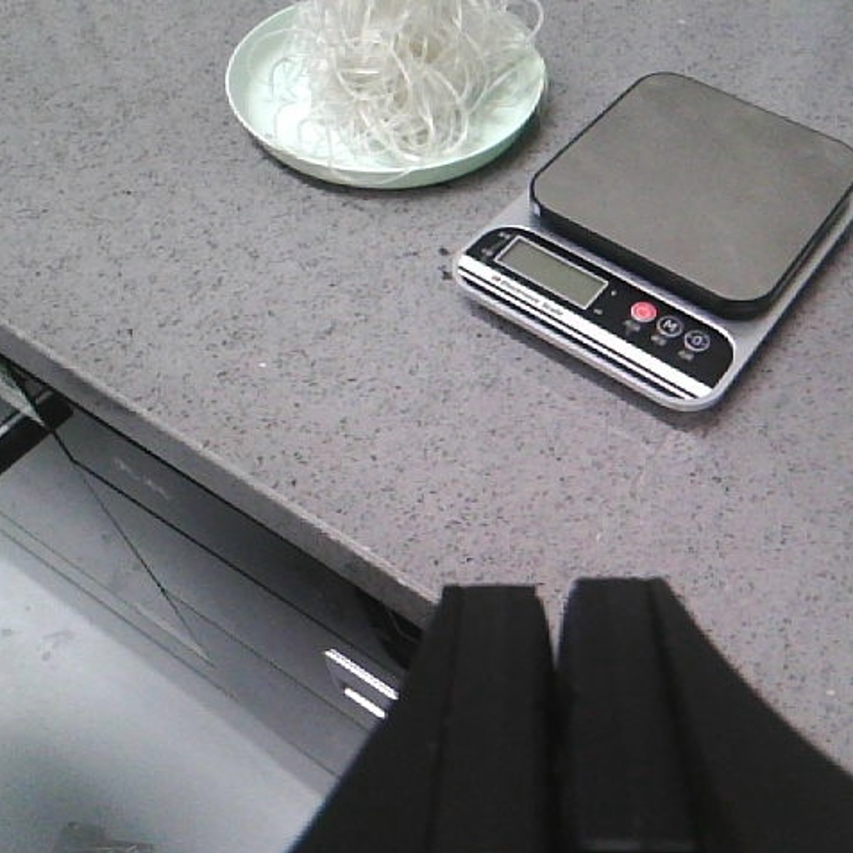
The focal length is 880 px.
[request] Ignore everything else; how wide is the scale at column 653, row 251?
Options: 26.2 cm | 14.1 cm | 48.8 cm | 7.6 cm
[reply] 14.1 cm
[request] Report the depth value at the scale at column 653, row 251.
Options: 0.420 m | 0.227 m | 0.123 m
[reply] 0.420 m
